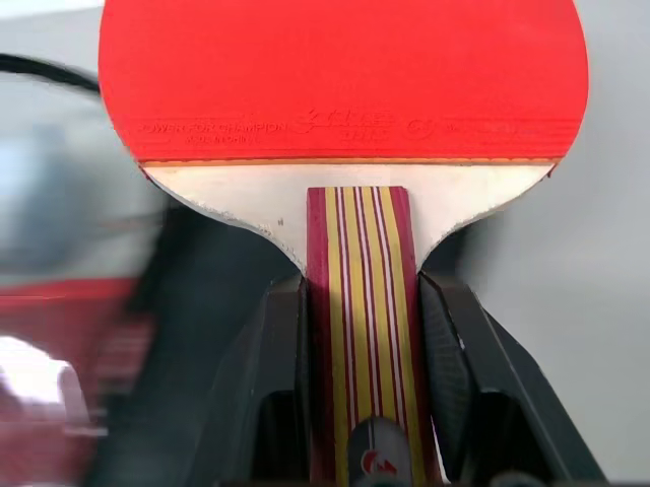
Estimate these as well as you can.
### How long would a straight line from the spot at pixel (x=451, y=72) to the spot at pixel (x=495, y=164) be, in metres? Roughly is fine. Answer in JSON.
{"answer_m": 0.03}

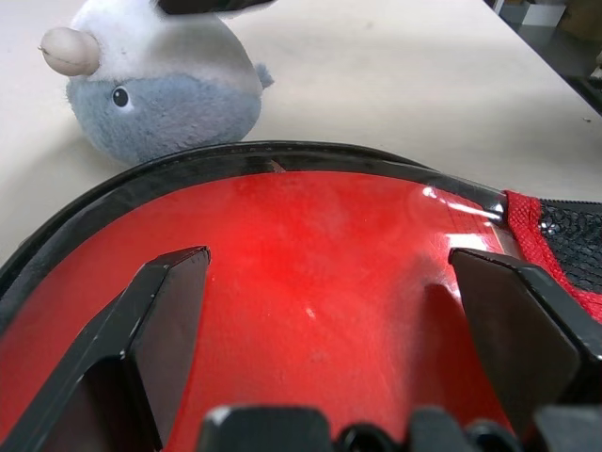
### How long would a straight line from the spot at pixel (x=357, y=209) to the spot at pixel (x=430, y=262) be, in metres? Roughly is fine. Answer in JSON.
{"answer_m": 0.03}

